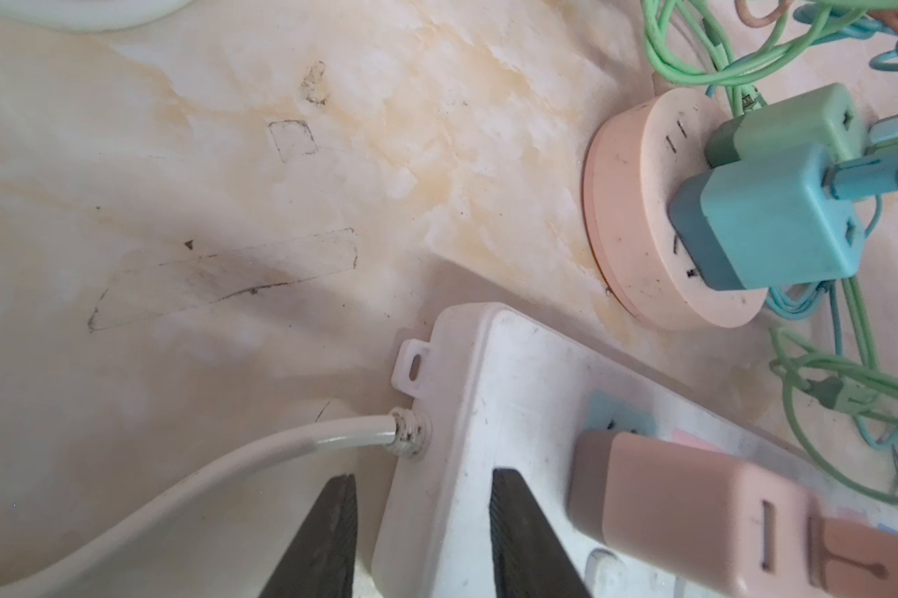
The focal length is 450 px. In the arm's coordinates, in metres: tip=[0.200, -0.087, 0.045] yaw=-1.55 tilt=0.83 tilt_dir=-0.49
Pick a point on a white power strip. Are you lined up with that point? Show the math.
White power strip: pixel (505, 384)
Spot straight below the gripper: (348, 464)
Error right in the picture ≈ 0.033 m
Error up in the picture ≈ 0.021 m
Picture right, in the arm's axes = (cos(yaw), sin(yaw)) = (cos(-1.55), sin(-1.55)) = (0.021, -1.000)
Picture up, in the arm's axes = (-sin(yaw), cos(yaw)) = (1.000, 0.021)
Move = error right · picture right + error up · picture up = 0.033 · (0.021, -1.000) + 0.021 · (1.000, 0.021) = (0.022, -0.033) m
Goal = tip + move = (0.200, -0.087) + (0.022, -0.033) = (0.222, -0.120) m
Distance to move = √(0.022² + (-0.033)²) = 0.040 m
Lined up (within 0.02 m)? 0.040 ≥ 0.02, so no
